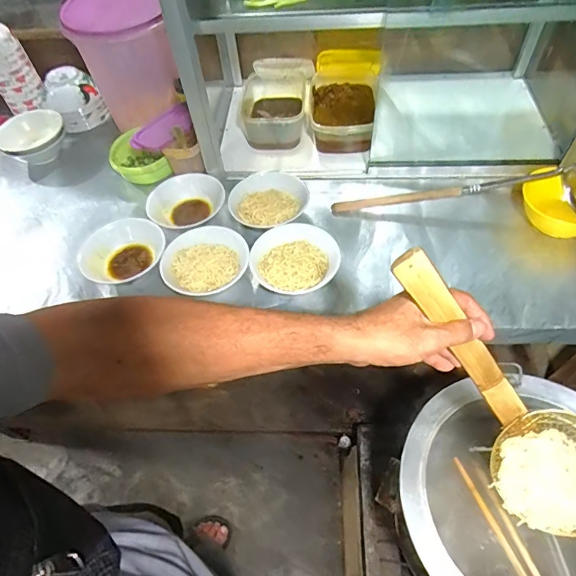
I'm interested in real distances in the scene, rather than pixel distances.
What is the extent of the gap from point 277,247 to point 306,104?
38.4cm

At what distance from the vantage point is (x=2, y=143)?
107.2 cm

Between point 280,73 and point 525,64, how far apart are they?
2.011 feet

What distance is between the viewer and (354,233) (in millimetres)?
848

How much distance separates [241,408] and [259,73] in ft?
3.038

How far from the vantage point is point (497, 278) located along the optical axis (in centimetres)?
77.4

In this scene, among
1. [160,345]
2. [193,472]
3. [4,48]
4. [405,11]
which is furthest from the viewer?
[193,472]

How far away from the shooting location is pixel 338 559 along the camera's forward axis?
1.183 meters

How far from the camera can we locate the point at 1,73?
1071 mm

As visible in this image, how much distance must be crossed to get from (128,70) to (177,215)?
17.15 inches

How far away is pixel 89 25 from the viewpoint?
0.890 meters

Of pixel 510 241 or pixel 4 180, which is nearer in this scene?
pixel 510 241

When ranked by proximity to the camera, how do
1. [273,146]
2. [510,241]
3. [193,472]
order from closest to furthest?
1. [510,241]
2. [273,146]
3. [193,472]

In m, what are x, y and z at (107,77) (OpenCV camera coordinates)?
(-0.458, -0.534, 1.066)

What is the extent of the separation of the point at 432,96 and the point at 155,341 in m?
1.031

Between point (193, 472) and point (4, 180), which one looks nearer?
point (4, 180)

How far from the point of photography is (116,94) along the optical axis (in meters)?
1.126

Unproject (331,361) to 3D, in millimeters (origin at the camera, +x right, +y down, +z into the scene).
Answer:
(40, 69, 392)

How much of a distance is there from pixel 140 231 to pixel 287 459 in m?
0.932

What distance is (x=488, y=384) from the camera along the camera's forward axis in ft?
1.605

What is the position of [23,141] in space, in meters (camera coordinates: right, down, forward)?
(-0.661, -0.366, 1.050)

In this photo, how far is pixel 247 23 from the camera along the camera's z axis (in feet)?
2.291
